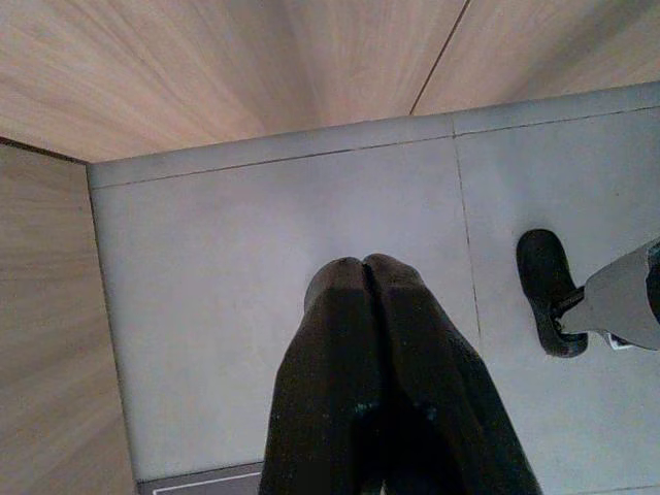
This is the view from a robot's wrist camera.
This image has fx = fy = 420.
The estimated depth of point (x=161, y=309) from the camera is 68 cm.
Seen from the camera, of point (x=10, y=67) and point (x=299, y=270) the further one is point (x=299, y=270).
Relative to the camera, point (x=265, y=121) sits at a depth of 54 cm.
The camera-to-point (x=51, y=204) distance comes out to 57 cm.
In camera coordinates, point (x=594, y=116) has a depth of 64 cm.
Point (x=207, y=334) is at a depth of 67 cm.
